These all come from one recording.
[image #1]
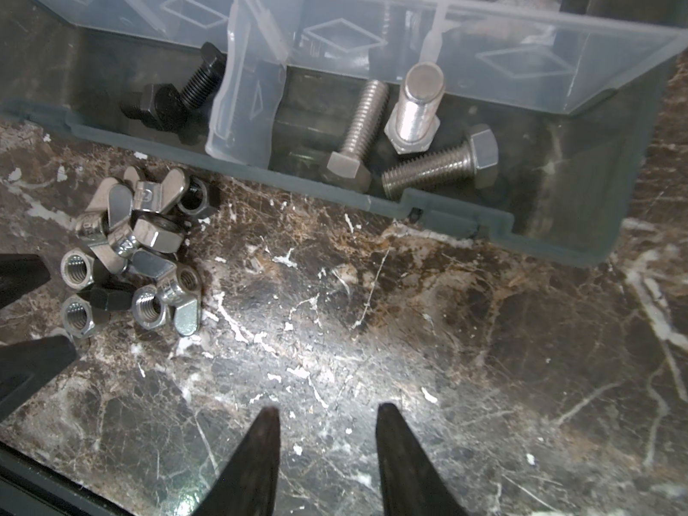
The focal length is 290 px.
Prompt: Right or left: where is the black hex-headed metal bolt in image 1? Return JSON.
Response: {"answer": "left"}

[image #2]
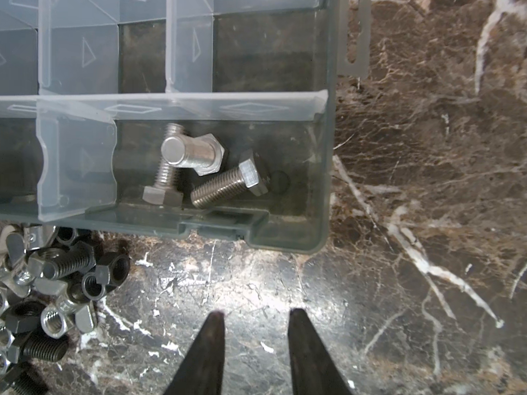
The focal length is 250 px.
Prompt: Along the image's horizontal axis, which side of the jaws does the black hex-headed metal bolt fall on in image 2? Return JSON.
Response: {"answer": "left"}

